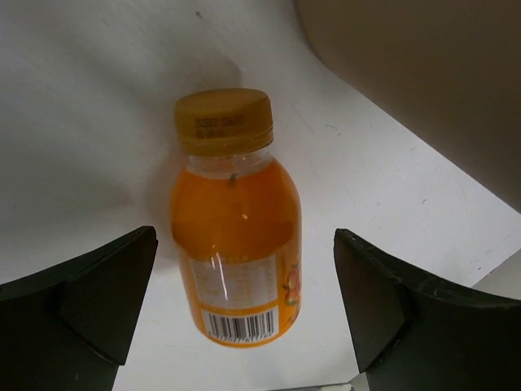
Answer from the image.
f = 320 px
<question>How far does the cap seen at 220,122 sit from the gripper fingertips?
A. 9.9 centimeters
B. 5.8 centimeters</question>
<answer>B. 5.8 centimeters</answer>
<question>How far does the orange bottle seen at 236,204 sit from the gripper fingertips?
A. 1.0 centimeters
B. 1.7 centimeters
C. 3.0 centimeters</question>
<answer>C. 3.0 centimeters</answer>
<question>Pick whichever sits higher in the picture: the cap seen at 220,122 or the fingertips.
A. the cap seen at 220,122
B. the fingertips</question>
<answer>A. the cap seen at 220,122</answer>
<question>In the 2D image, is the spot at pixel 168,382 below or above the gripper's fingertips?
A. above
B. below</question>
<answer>B. below</answer>
